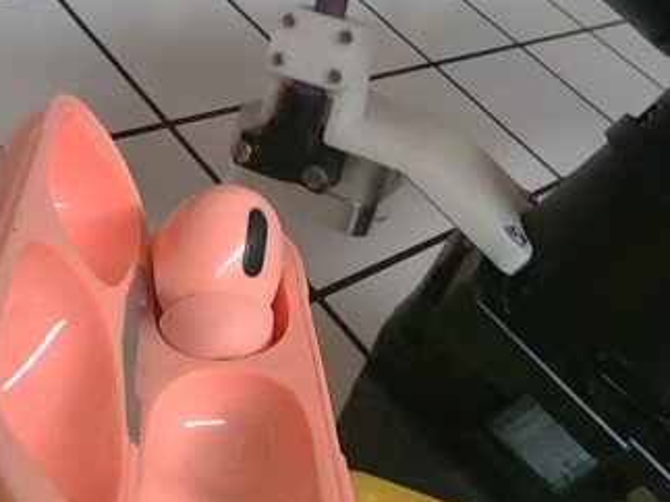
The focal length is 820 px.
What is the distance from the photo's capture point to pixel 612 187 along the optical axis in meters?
0.183

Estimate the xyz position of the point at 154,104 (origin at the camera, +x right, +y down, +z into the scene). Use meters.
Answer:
(-0.079, -0.064, 0.351)

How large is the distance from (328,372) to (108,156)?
8.07 inches

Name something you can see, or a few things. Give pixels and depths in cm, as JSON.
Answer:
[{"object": "white bracket", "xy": [378, 127], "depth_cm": 19.2}, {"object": "lid", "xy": [15, 337], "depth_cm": 6.4}, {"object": "charging case", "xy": [222, 473], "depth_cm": 7.7}]

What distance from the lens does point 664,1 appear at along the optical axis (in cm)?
15.0

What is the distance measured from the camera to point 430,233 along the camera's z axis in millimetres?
374

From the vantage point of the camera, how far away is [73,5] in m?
0.374

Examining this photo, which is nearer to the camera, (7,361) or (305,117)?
(7,361)

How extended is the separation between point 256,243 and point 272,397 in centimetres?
1.8

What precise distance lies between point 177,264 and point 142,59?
30.3cm

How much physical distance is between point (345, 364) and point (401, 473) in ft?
0.346

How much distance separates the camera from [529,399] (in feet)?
0.545

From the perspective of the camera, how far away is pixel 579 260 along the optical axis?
18.4 centimetres

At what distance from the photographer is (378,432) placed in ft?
0.635

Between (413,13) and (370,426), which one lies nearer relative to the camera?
(370,426)

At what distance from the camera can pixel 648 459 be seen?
16.7 cm

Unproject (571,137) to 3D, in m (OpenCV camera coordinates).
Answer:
(0.135, -0.066, 0.498)

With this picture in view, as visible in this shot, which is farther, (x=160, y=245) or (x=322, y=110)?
(x=322, y=110)
